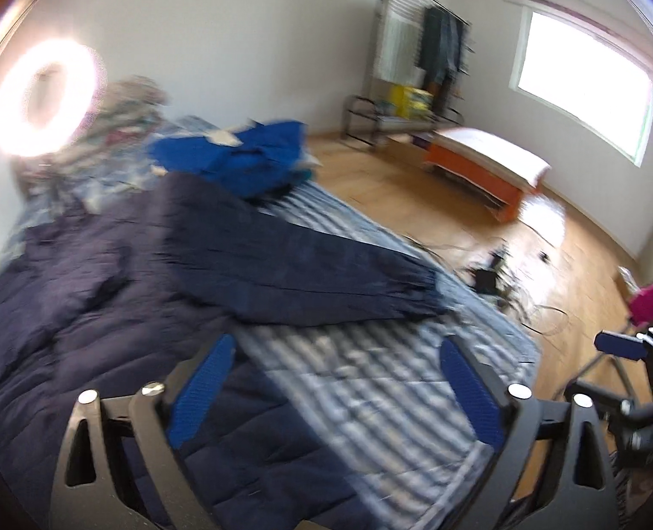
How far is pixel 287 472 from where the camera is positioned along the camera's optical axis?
184 mm

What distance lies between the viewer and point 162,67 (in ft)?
2.98

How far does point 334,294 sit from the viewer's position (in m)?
0.34

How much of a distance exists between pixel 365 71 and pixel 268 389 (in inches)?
90.33

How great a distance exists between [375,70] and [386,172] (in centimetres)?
81.7

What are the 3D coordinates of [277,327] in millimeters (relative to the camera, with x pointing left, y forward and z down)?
(61, 320, 79)

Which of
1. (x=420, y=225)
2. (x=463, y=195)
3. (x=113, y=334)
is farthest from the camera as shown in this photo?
(x=463, y=195)

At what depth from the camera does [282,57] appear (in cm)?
131.7

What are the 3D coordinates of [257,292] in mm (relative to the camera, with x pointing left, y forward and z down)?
(87, 327, 35)

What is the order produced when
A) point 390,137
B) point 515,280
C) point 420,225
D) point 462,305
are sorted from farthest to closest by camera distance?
point 390,137
point 420,225
point 515,280
point 462,305

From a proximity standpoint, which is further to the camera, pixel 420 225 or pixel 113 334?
pixel 420 225

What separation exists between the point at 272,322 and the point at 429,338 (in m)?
0.20

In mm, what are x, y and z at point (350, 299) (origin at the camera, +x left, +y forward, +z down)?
(-31, 336, 44)

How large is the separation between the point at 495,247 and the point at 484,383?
1212 mm

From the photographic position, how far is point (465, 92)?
6.894ft

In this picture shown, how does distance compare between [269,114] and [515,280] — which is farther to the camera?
[269,114]

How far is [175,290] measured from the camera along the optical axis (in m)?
0.30

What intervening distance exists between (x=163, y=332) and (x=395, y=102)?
2172 mm

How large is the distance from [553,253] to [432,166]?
0.96 metres

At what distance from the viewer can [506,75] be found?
5.550 ft

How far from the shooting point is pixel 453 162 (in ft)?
4.54

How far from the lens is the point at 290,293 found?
1.093 ft

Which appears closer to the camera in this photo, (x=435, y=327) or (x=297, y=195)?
(x=435, y=327)
